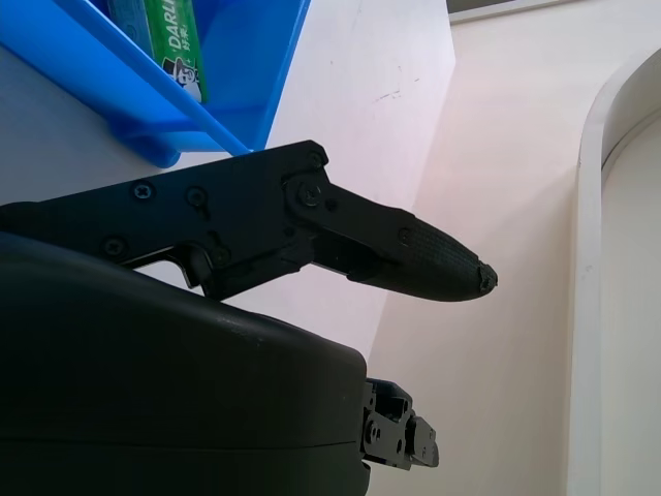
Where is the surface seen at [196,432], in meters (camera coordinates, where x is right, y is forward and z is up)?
(-0.021, 0.061, -0.028)

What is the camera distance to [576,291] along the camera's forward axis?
1.697 ft

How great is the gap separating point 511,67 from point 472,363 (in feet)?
2.150

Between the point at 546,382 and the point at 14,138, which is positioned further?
the point at 546,382

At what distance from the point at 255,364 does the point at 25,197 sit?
18.1 cm

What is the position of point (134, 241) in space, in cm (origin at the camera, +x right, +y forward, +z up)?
(-3.8, 7.5, 0.1)

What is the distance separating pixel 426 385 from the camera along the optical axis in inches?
24.59

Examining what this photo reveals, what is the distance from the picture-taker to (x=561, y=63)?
852 millimetres

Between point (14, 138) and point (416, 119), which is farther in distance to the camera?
point (416, 119)

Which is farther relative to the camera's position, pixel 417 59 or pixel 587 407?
pixel 417 59

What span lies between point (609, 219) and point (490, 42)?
1.650 ft

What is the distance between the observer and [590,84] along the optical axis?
2.641 ft

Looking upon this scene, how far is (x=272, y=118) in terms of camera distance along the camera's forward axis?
0.733 ft

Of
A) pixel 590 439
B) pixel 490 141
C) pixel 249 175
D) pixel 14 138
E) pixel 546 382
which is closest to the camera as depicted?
pixel 249 175

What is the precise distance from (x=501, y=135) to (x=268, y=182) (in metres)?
0.820

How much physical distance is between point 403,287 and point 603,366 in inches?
25.79

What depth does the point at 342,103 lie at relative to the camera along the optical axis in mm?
422

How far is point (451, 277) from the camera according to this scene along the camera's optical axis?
0.341ft

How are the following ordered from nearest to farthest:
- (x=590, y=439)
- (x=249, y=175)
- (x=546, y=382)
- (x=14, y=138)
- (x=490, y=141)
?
(x=249, y=175) → (x=14, y=138) → (x=590, y=439) → (x=546, y=382) → (x=490, y=141)

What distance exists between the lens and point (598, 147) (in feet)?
2.000

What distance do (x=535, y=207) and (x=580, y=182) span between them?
0.129 m

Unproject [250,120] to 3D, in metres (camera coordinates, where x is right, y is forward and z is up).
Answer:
(-0.048, 0.220, 0.070)

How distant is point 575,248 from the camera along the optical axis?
54.6 cm
